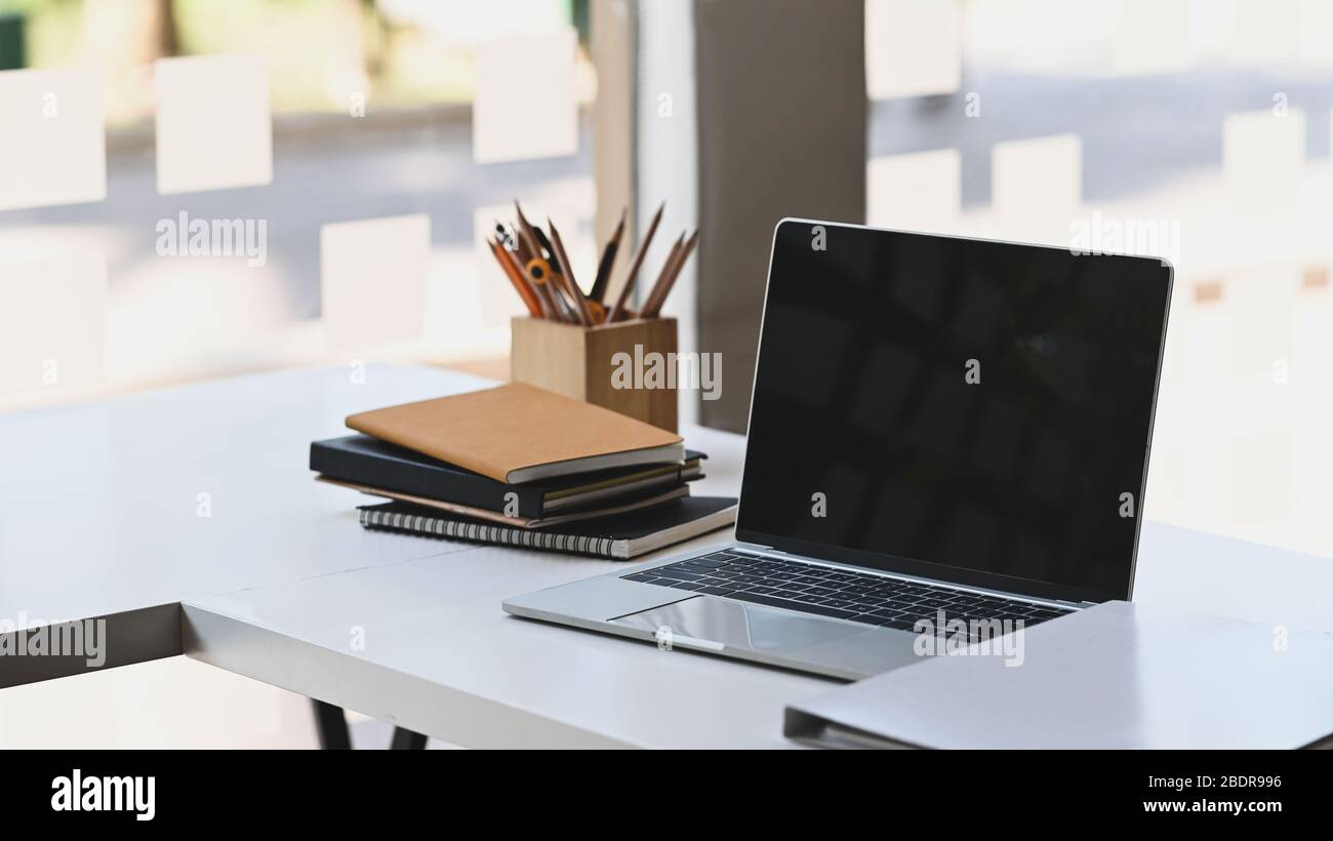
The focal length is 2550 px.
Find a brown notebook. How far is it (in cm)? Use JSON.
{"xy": [520, 433], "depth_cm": 161.2}
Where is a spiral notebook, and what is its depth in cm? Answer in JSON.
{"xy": [573, 533], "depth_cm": 154.0}
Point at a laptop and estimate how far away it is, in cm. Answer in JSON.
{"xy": [915, 453], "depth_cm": 146.4}
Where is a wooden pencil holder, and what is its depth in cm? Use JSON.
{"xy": [599, 364], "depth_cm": 176.7}
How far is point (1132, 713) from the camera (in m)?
1.212
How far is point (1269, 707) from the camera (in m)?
1.227
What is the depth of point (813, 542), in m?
1.491
